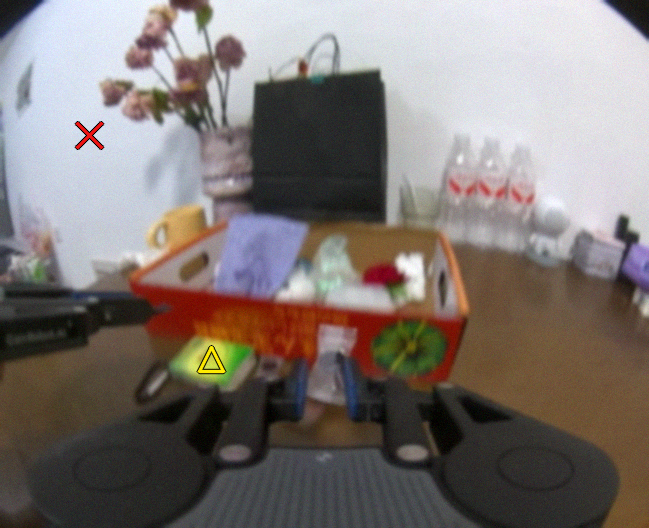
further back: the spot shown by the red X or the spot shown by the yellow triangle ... The spot shown by the red X.
